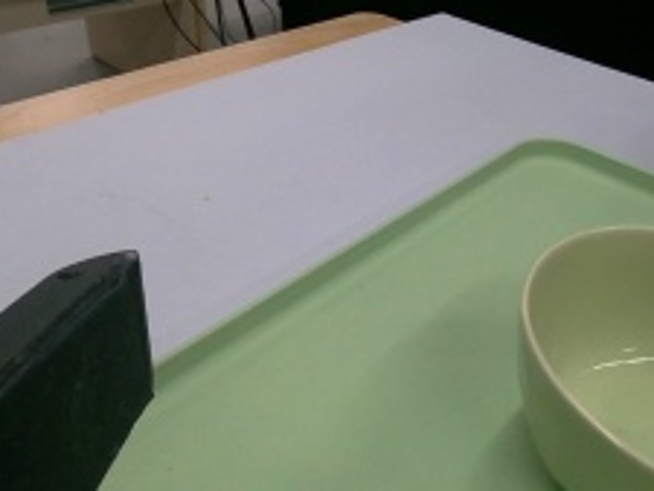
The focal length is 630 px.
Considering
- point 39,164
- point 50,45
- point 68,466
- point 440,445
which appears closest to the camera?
point 68,466

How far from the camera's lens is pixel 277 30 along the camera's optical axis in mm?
1960

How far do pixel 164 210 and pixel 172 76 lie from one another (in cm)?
22.7

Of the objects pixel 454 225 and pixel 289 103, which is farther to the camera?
pixel 289 103

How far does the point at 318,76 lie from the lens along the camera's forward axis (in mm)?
506

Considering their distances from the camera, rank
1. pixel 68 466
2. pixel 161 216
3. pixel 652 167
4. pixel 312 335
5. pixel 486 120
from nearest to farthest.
pixel 68 466, pixel 312 335, pixel 161 216, pixel 652 167, pixel 486 120

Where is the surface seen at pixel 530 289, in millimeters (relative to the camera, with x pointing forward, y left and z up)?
(204, -67, -14)

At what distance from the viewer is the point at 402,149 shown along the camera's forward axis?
0.41m

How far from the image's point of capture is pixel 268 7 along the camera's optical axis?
1980 millimetres

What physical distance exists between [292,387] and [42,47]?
2.07m

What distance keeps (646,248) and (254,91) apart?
0.32 meters

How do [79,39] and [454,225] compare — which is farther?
[79,39]

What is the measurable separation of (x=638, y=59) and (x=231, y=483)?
3.100 feet

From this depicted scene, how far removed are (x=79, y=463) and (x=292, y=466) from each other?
153mm

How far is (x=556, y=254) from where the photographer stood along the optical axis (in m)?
0.22

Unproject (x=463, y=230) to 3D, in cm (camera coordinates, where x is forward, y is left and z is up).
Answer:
(33.9, -7.5, 0.8)

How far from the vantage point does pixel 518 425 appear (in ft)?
0.78

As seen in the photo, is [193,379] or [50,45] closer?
[193,379]

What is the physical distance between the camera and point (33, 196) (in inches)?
13.78

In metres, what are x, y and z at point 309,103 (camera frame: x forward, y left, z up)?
(0.465, 0.012, 0.105)

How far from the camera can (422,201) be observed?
34.0 cm

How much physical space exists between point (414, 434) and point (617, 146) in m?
0.30

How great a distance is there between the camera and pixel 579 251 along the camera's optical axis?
230 millimetres
